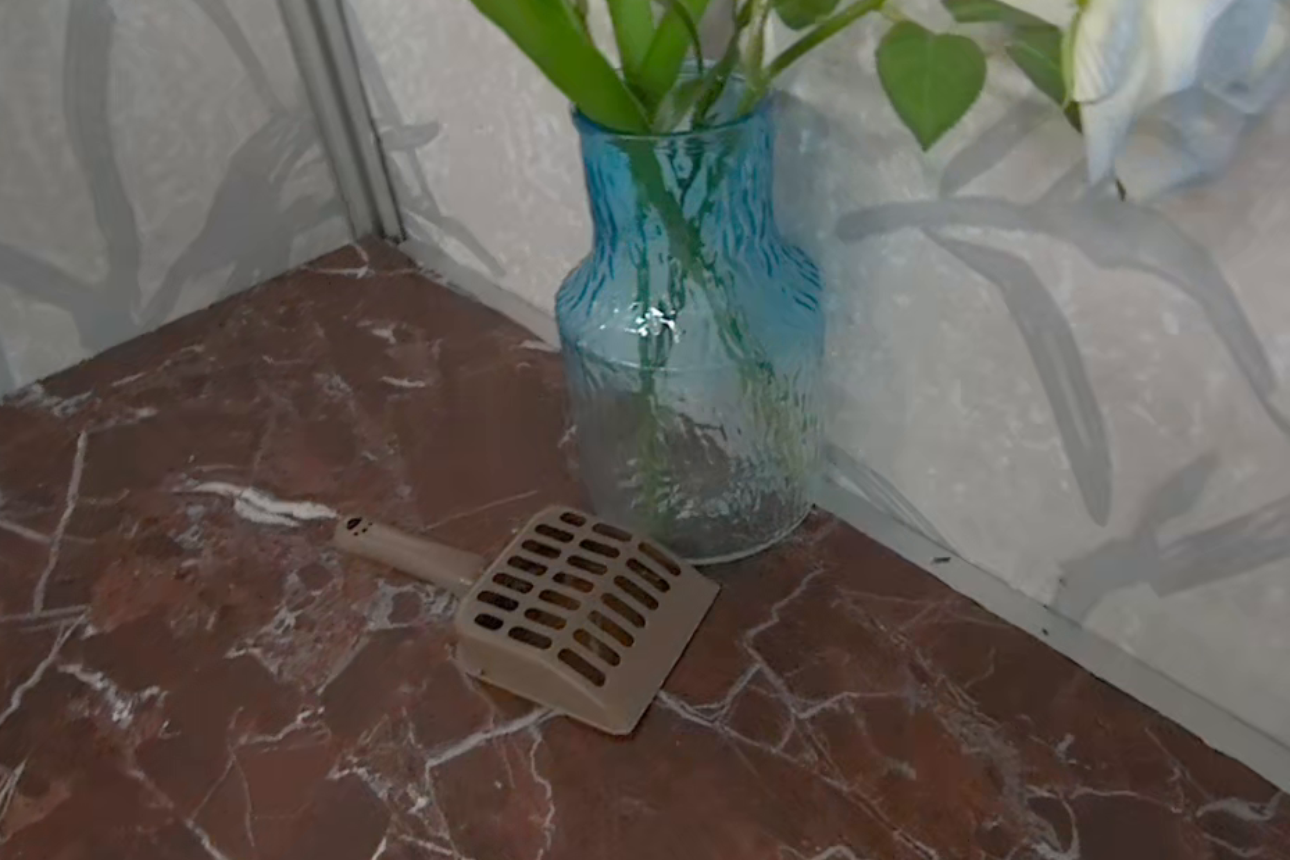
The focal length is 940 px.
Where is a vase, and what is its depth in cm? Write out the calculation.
Pixel: (688, 311)
Edges: (680, 133), (702, 561)
Span in the image = sqrt((702 - 680)**2 + (561 - 133)**2) = 429 px
Physical span ~ 18.8 cm
Depth = focal length * physical span / span in the image = 940 * 18.8 / 429 = 41.2 cm
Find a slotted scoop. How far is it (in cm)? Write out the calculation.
Pixel: (576, 617)
Edges: (476, 677), (550, 507)
Span in the image = sqrt((550 - 476)**2 + (677 - 507)**2) = 185 px
Physical span ~ 8.1 cm
Depth = focal length * physical span / span in the image = 940 * 8.1 / 185 = 41.2 cm
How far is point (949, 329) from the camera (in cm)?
42.7
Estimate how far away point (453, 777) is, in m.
0.38
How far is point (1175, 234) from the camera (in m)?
0.34
